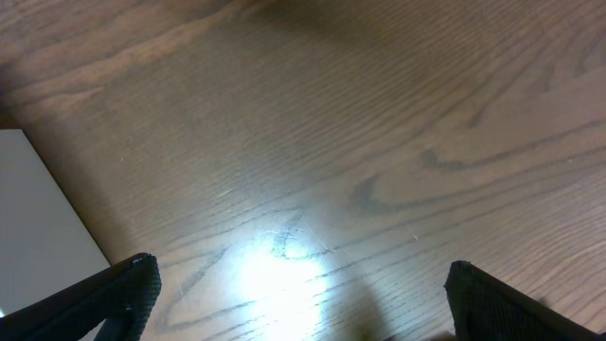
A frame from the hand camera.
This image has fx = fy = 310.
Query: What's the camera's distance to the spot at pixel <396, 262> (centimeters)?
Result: Close to 30.7 cm.
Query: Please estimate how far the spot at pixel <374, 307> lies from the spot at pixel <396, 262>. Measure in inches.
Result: roughly 2.1 in
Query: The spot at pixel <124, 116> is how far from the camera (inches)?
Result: 10.8 in, roughly.
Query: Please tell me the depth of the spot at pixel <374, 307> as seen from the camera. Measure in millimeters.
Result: Approximately 314 mm.
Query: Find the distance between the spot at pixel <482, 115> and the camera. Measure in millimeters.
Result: Roughly 287 mm from the viewpoint.
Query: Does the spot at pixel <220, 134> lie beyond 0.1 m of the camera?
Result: yes
